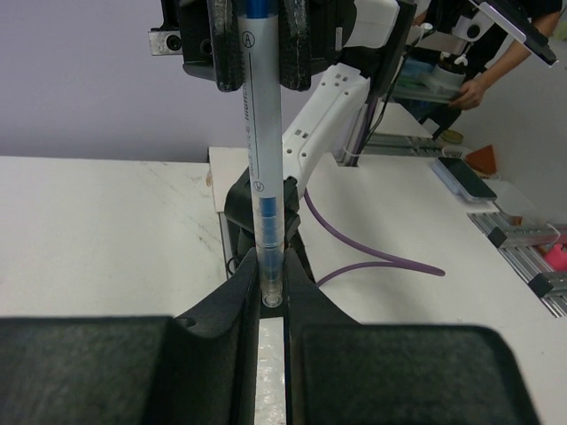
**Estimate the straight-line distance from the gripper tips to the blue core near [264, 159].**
about 6.6 cm

